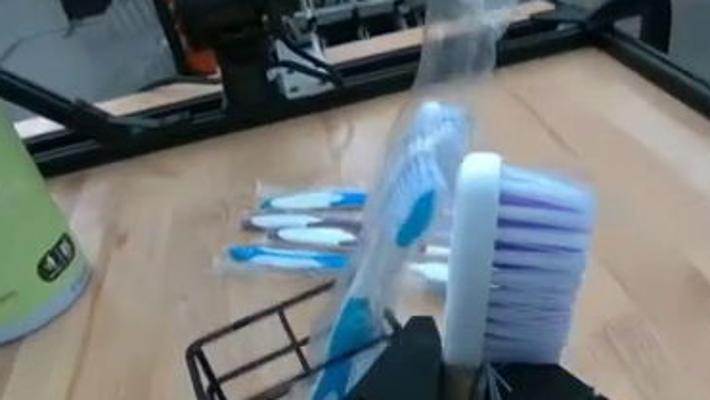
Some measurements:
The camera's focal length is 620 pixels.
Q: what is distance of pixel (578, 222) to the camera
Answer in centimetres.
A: 8.4
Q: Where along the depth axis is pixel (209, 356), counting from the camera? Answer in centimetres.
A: 37.1
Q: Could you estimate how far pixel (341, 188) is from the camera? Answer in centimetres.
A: 49.6
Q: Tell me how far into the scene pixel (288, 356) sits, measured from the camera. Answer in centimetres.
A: 35.7
